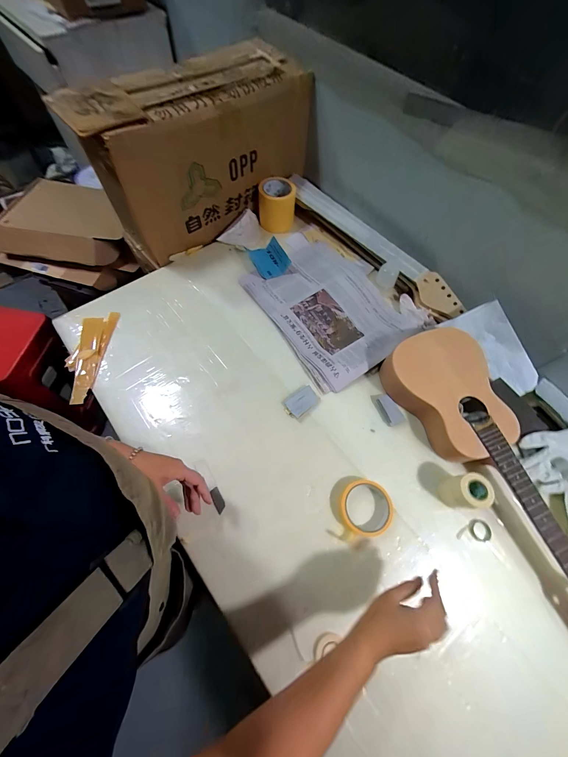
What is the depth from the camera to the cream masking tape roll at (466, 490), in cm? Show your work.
Opposite edges: (438, 490), (494, 490)
True size across the view: about 10.1 cm
Size in the image = 494 - 438 = 56 px
Focal length: about 280 px
Distance from the camera = focal length * true size / size in the image = 280 * 10.1 / 56 = 50.5 cm
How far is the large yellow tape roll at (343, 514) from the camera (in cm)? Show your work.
Opposite edges: (331, 507), (393, 507)
True size across the view: about 11.4 cm
Size in the image = 393 - 331 = 62 px
Distance from the camera = focal length * true size / size in the image = 280 * 11.4 / 62 = 51.5 cm
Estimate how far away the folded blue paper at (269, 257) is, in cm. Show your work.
Opposite edges: (268, 243), (284, 273)
True size across the view: about 9.4 cm
Size in the image = sqrt((284 - 268)^2 + (273 - 243)^2) = 34 px
Distance from the camera = focal length * true size / size in the image = 280 * 9.4 / 34 = 77.4 cm
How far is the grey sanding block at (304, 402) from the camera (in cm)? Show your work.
Opposite edges: (287, 413), (315, 391)
True size across the view: about 7.4 cm
Size in the image = sqrt((315 - 287)^2 + (413 - 391)^2) = 36 px
Distance from the camera = focal length * true size / size in the image = 280 * 7.4 / 36 = 57.6 cm
